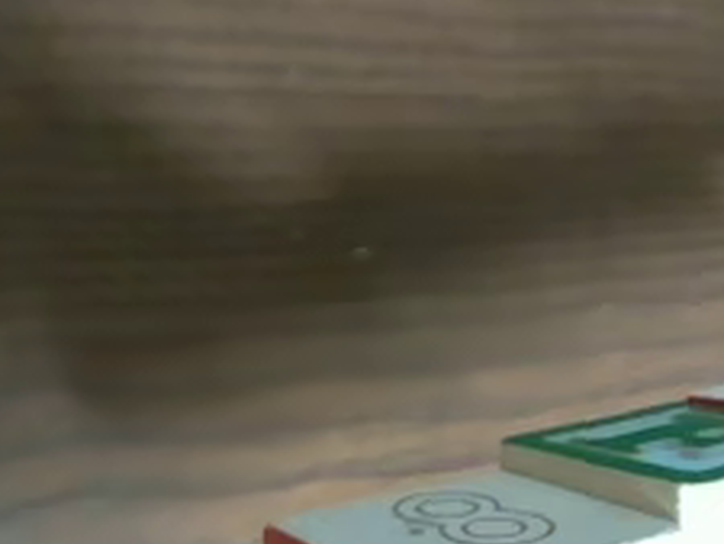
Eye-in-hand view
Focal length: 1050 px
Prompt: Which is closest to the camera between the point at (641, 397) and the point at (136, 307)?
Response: point at (136, 307)

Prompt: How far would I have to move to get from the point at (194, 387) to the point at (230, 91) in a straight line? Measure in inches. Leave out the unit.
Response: 1.9

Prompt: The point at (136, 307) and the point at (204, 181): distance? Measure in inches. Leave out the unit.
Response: 0.9

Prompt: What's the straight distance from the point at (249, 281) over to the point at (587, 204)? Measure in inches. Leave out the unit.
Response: 3.2

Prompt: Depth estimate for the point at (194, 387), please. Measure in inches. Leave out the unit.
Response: 6.3

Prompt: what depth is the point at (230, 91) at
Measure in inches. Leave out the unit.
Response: 6.5

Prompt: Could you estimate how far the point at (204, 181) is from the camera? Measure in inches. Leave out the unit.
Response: 6.4

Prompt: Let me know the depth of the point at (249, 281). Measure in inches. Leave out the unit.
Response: 6.6

